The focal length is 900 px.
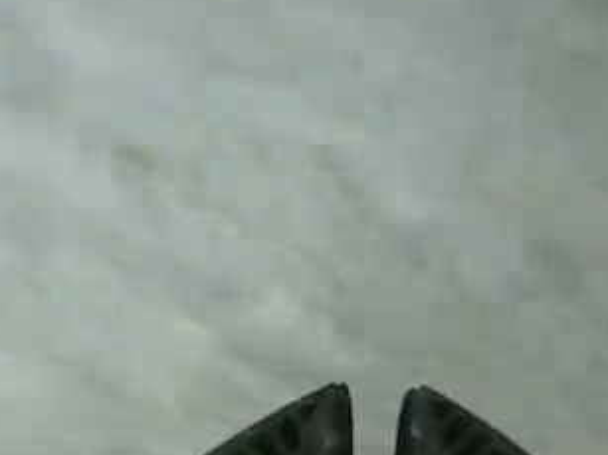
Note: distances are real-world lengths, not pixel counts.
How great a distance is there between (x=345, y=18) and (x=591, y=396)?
0.096 metres

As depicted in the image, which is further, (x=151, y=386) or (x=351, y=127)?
(x=151, y=386)

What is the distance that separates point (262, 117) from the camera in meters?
0.174

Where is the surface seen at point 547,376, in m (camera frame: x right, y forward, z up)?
(0.053, 0.190, -0.032)

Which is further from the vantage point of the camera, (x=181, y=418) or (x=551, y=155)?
(x=181, y=418)

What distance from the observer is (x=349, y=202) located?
0.586 ft

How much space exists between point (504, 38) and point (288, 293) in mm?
67

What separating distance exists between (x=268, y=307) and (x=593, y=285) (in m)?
0.068

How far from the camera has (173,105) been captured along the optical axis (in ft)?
0.573

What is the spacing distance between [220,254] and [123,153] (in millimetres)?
27

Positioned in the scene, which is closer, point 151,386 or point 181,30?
point 181,30

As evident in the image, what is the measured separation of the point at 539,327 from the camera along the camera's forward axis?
7.30 inches

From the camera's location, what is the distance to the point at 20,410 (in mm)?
204

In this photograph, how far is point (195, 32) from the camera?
0.554ft

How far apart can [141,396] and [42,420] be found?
23 millimetres

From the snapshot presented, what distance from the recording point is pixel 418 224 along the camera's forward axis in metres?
0.179

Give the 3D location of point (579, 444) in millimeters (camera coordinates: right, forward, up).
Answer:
(61, 195, -48)

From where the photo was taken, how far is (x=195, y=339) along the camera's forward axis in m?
0.193

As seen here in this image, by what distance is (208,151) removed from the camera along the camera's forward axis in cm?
17.7

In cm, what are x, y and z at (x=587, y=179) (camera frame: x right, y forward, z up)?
(5.5, 17.2, 1.0)

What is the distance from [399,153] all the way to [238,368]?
0.195 feet
